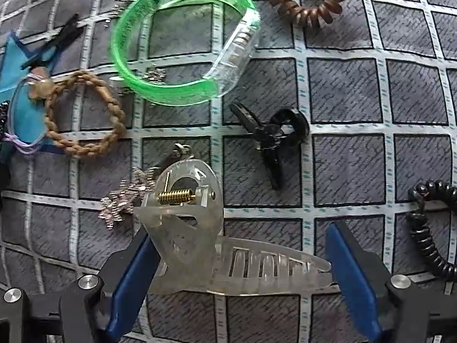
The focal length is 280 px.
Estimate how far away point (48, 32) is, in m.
0.159
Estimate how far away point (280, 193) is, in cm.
13.1
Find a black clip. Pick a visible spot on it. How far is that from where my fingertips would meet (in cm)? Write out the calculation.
Where the fingertips would meet: pixel (245, 231), depth ≈ 12.9 cm
Black clip: pixel (270, 136), depth ≈ 11.9 cm
Ahead = object depth - fingertip depth = 11.9 - 12.9 = -1.0 cm
Right of the fingertips ≈ 1.0 cm
Down from the fingertips ≈ -4.3 cm
Distance = √(ahead² + right² + down²) = √((-1.0)² + 1.0² + (-4.3)²) = 4.5 cm
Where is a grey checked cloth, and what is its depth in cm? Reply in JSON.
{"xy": [433, 76], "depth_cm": 12.8}
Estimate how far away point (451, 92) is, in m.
0.126
